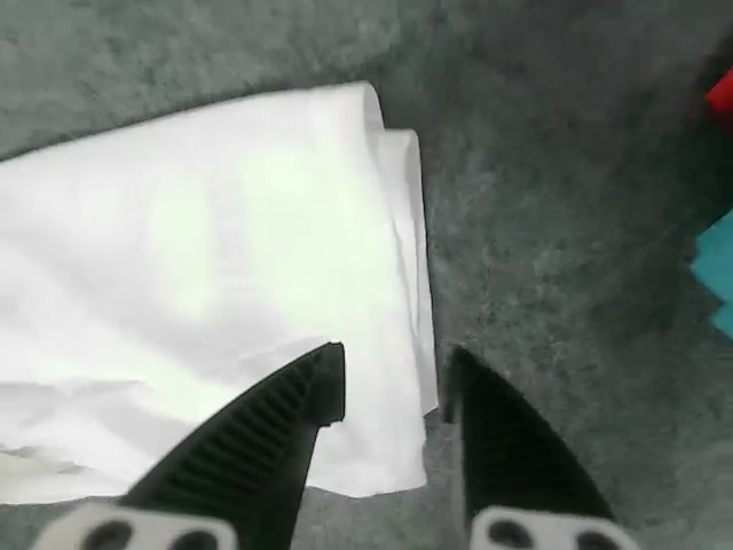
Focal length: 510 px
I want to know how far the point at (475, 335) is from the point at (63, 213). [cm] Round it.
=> Just about 17 centimetres.
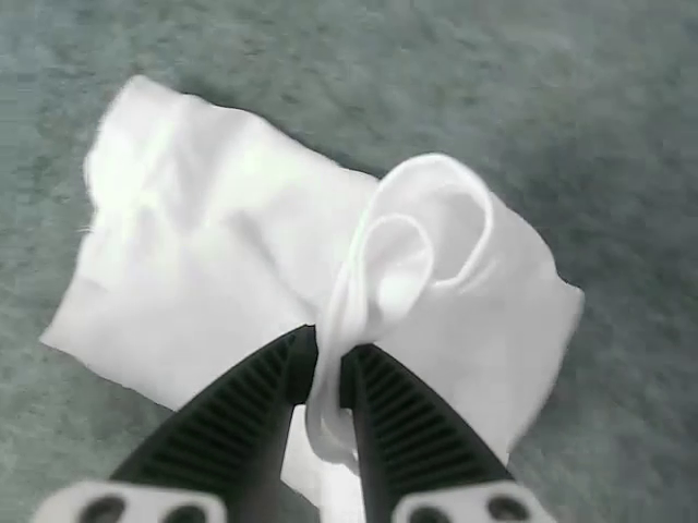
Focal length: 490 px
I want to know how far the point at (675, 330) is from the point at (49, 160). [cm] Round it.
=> Just about 29 centimetres.
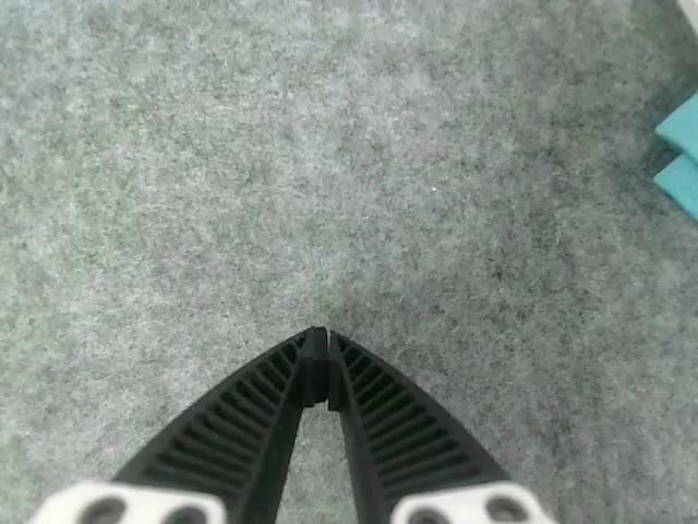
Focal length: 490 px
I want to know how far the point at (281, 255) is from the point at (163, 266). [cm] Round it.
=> Just about 3 centimetres.
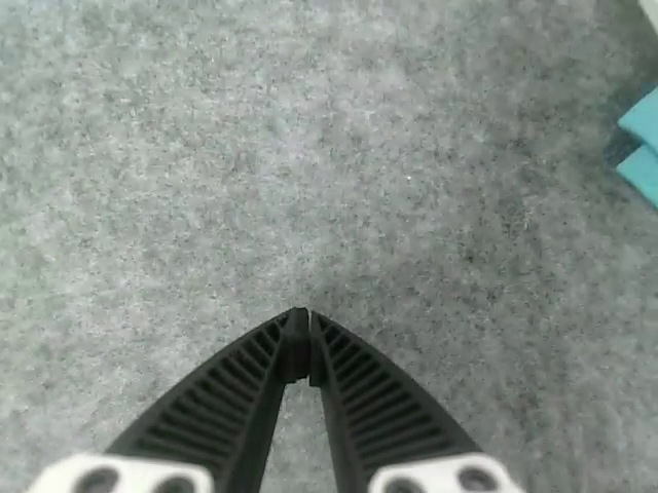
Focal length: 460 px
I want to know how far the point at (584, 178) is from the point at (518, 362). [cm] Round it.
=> Just about 6 centimetres.
